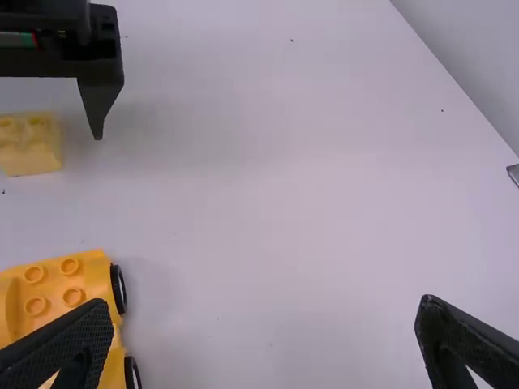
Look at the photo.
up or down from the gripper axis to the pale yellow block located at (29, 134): up
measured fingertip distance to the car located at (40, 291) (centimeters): 12.4
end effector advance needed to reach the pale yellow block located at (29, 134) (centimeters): 12.2
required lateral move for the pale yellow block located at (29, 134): left
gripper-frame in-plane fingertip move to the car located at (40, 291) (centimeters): left by 10.9 and down by 3.6
